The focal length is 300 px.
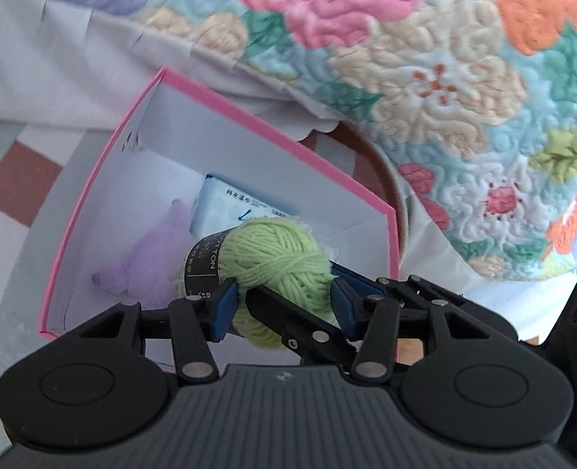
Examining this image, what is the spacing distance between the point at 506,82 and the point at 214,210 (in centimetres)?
29.9

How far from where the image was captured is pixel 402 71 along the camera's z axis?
20.8 cm

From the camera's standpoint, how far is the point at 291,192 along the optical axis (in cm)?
32.5

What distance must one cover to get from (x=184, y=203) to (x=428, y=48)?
10.57 inches

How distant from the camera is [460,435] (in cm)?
3.9

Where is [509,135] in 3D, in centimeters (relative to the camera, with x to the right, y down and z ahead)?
(20.9, -8.9, 21.0)

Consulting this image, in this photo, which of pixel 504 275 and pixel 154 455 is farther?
pixel 504 275

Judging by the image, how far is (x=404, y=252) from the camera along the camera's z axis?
1.246 feet

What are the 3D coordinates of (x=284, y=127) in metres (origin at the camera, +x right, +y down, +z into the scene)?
(-0.005, -0.127, 0.337)

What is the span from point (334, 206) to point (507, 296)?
1.716 feet

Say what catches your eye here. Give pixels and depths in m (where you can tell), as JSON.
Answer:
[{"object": "floral quilt", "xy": [457, 109], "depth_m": 0.211}, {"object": "green yarn ball", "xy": [279, 260], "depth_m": 0.146}, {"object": "pink box", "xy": [93, 193]}, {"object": "purple plush toy", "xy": [149, 256], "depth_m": 0.220}]

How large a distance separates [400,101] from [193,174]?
8.82 inches

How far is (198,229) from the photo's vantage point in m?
0.280

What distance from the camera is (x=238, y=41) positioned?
228 millimetres

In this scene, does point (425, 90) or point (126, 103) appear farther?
point (126, 103)

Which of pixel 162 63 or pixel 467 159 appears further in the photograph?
pixel 467 159

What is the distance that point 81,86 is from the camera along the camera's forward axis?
197mm

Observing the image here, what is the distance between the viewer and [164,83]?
0.204m
